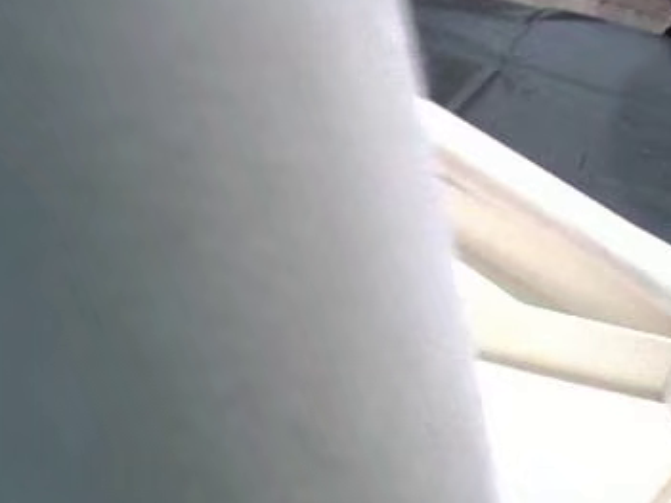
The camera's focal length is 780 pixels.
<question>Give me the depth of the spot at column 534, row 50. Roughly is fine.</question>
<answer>69cm</answer>
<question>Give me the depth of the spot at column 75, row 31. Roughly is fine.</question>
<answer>5cm</answer>
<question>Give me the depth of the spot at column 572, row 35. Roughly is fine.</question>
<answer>73cm</answer>
